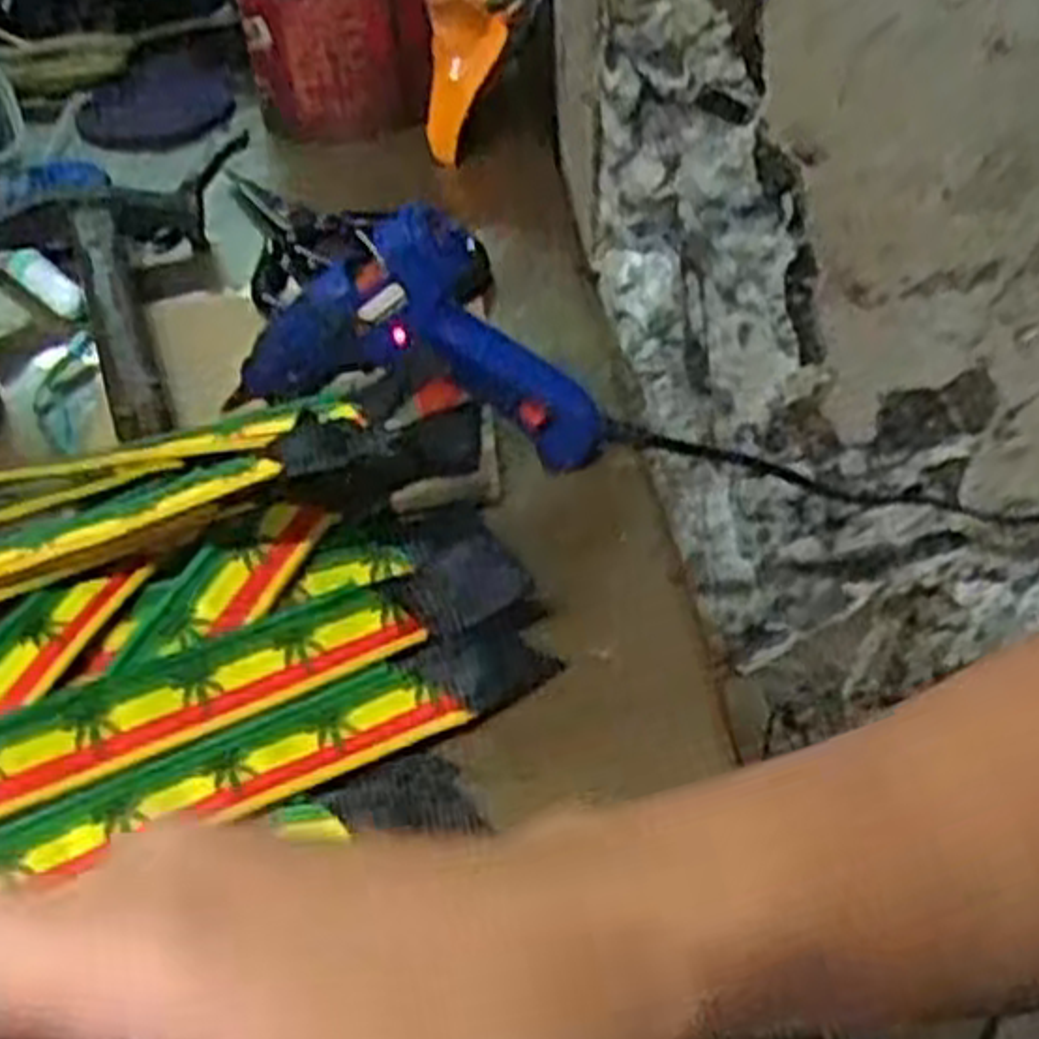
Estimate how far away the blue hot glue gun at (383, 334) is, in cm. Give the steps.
Opposite edges: (246, 357), (607, 440)
True span ~ 12.8 cm
Span in the image = sqrt((607 - 246)**2 + (440 - 357)**2) = 370 px
Focal length ~ 1400 px
Depth = focal length * true span / span in the image = 1400 * 12.8 / 370 = 48.4 cm
